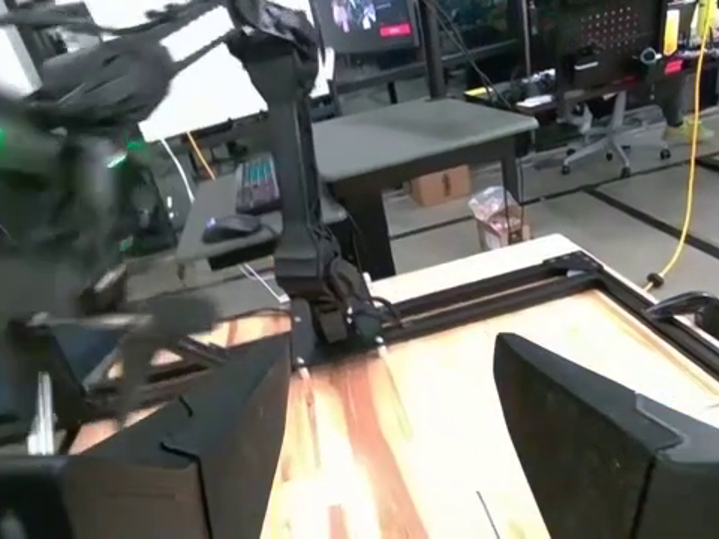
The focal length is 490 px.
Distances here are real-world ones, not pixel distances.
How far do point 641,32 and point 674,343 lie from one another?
206.2cm

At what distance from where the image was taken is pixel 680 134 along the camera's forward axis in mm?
3592

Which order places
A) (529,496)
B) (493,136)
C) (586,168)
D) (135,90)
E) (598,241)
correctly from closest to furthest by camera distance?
(135,90)
(529,496)
(493,136)
(598,241)
(586,168)

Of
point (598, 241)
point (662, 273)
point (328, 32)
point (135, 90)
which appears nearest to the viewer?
point (135, 90)

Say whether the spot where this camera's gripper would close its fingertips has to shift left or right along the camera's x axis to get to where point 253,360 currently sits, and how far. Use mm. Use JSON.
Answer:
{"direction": "left", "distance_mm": 28}

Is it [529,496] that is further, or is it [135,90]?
[529,496]

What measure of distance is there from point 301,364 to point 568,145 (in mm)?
3561

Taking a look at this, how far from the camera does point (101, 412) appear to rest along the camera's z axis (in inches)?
25.52

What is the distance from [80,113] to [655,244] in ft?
8.807

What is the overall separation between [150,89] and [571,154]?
3.677 meters

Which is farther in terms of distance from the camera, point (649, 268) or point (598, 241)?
point (598, 241)

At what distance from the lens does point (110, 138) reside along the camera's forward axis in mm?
309

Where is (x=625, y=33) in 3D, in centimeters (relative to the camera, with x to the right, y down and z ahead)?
(112.6, -100.0, 205.4)

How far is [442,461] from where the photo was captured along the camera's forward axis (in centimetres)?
47.5

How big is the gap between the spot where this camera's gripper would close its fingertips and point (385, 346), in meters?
0.558

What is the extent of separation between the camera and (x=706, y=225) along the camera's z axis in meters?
2.495

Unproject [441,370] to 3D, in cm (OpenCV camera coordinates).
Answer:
(10.0, 12.4, 59.6)

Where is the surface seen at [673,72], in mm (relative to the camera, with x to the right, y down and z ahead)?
(1412, -887, 2185)

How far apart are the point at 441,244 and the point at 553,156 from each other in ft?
4.628

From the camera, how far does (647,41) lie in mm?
2096

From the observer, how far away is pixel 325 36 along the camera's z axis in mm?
1304

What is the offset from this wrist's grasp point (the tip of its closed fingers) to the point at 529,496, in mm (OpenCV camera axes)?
(139, 179, 313)

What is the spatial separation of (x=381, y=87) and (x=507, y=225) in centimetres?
159.3

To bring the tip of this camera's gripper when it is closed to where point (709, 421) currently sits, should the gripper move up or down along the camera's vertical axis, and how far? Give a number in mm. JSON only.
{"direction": "down", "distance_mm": 122}

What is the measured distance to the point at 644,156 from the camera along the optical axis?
3.487m

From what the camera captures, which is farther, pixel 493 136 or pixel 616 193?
pixel 616 193

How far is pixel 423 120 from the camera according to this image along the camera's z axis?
1.233m
